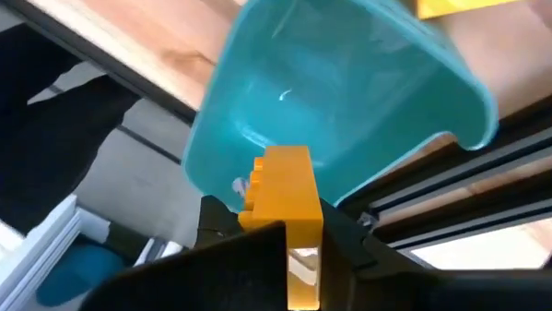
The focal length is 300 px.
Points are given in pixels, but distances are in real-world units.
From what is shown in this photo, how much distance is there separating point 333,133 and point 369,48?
0.064 m

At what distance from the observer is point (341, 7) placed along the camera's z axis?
0.143 meters

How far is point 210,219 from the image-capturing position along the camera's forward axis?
0.278ft

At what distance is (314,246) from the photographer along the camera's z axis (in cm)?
8.7

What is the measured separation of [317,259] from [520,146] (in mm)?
144

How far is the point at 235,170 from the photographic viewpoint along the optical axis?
21.6cm

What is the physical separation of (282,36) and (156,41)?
0.088 metres

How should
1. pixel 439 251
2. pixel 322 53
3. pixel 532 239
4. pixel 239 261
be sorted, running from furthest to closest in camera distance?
pixel 439 251
pixel 532 239
pixel 322 53
pixel 239 261

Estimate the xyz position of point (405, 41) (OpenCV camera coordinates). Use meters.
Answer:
(0.064, -0.056, 0.145)

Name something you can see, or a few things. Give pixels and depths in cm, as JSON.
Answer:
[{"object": "yellow block", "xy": [282, 198], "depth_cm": 9.7}, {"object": "teal tray", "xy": [351, 83], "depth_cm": 17.1}]

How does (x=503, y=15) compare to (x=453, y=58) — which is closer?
(x=453, y=58)

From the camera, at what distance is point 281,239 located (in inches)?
2.58

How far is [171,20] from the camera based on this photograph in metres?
0.180

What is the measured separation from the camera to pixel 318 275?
0.091m

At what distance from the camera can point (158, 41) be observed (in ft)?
0.638

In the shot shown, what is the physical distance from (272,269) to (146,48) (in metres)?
0.187

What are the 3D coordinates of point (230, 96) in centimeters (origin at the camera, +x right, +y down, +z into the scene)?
(-2.9, -3.8, 19.4)

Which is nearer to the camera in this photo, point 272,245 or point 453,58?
point 272,245
